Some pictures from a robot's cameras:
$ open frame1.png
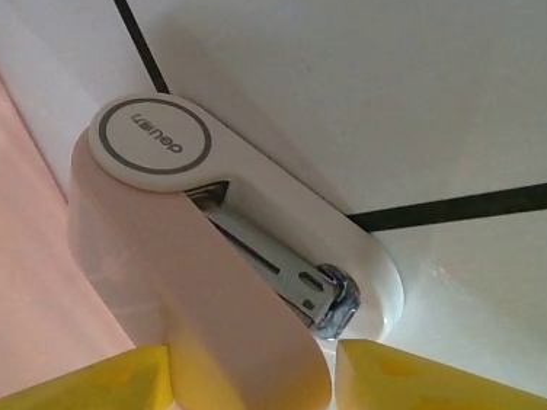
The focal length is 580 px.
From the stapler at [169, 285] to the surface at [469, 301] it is 5 cm.
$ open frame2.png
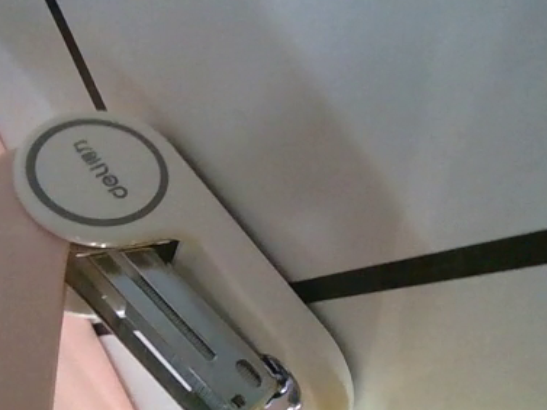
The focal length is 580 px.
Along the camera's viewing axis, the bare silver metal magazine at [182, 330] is 9 cm out.
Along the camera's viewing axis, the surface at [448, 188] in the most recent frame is 7 cm out.
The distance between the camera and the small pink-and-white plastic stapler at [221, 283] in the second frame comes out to 9 cm.
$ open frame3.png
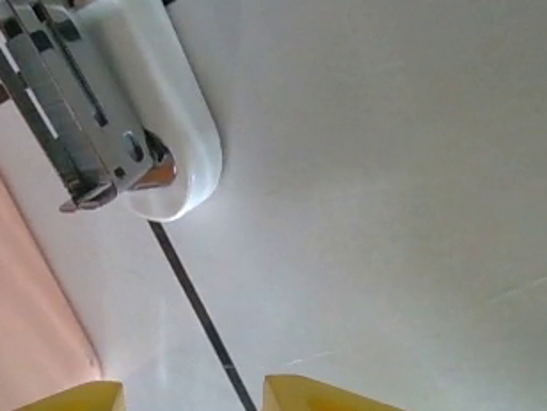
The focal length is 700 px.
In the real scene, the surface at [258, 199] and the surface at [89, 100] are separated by 3 cm, point to point.
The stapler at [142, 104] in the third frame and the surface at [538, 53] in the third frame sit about 6 cm from each other.
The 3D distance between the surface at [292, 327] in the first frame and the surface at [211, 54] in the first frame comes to 5 cm.
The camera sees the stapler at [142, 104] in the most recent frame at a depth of 11 cm.
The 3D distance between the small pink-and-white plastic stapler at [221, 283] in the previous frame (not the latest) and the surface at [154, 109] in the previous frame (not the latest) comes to 3 cm.
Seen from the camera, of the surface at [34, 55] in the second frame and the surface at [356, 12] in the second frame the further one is the surface at [34, 55] in the second frame.
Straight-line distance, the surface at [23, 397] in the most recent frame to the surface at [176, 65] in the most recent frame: 10 cm.
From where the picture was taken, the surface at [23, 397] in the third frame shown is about 16 cm away.
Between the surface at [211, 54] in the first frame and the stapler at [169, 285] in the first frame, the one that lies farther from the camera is the surface at [211, 54] in the first frame.
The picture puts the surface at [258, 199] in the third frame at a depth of 11 cm.
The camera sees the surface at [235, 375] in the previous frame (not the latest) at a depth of 8 cm.
